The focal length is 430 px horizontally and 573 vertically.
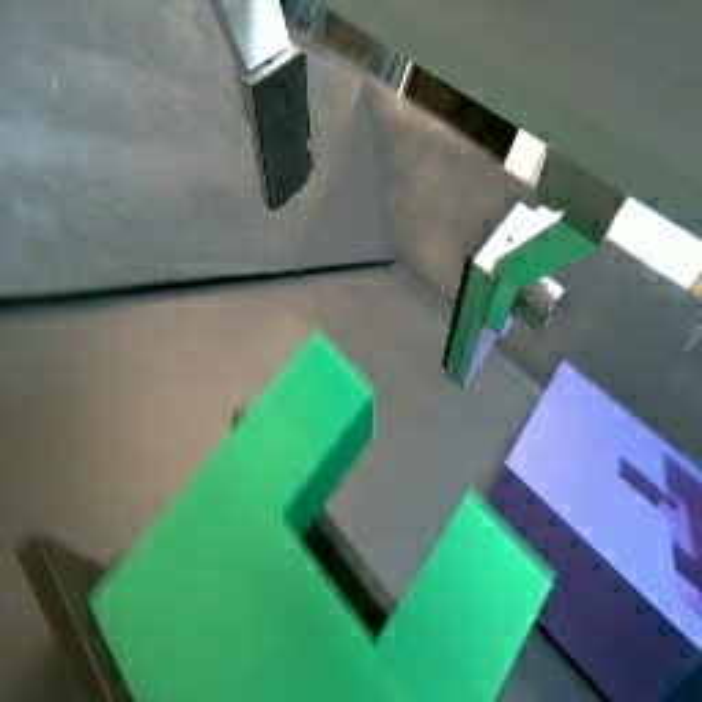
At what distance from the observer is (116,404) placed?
22.8 centimetres

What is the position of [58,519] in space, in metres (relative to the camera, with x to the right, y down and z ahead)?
(-0.117, 0.052, 0.175)

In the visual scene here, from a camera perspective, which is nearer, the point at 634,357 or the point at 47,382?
the point at 47,382

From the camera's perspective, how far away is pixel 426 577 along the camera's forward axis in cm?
12.5

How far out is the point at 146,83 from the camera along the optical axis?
1.069 feet

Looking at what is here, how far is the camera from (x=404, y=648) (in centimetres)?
11.8

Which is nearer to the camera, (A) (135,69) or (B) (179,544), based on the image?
(B) (179,544)

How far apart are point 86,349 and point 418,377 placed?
0.877 feet

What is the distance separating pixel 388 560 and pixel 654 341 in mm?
392

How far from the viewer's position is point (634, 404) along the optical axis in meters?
0.467

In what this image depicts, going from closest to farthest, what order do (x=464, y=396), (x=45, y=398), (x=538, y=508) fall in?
(x=45, y=398) → (x=538, y=508) → (x=464, y=396)

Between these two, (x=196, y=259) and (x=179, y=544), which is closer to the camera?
(x=179, y=544)

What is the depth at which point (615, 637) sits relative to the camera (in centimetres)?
22.2

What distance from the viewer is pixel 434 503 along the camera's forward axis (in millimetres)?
285

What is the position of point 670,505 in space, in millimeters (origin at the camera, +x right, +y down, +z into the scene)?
(274, 98, 355)

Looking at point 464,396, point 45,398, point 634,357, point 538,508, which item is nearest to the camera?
point 45,398

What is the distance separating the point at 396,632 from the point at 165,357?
204 mm

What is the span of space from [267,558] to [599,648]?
0.659ft

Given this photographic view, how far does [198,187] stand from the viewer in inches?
13.76

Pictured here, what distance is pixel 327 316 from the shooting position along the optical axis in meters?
0.403

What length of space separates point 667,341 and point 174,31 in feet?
1.743

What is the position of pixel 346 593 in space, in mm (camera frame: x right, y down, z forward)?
(1, 67, 157)

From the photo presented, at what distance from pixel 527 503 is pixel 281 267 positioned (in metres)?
0.269
